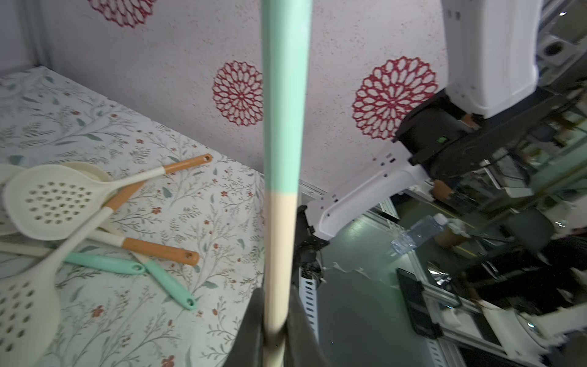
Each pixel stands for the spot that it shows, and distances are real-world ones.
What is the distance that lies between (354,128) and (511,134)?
15.53 inches

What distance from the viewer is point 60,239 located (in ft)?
1.044

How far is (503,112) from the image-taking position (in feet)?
0.755

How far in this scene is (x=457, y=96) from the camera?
25.4 centimetres

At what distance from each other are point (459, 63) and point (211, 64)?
0.524 metres

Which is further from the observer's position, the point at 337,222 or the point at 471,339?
the point at 471,339

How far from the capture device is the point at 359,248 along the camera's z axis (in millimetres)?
639

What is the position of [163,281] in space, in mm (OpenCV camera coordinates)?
(-198, 160, 351)

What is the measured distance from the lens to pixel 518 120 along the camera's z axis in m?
0.223

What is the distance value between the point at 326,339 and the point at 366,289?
188 mm

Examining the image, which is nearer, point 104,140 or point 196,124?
point 104,140

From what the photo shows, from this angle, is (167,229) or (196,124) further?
(196,124)

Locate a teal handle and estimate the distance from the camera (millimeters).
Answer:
[286, 95], 43 millimeters

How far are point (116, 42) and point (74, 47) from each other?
0.125 metres

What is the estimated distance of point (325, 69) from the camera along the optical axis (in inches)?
20.79

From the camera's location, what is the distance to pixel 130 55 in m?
0.549

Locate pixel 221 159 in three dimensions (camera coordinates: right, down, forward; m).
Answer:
(-0.178, -0.065, 0.634)

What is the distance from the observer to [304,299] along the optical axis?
436mm
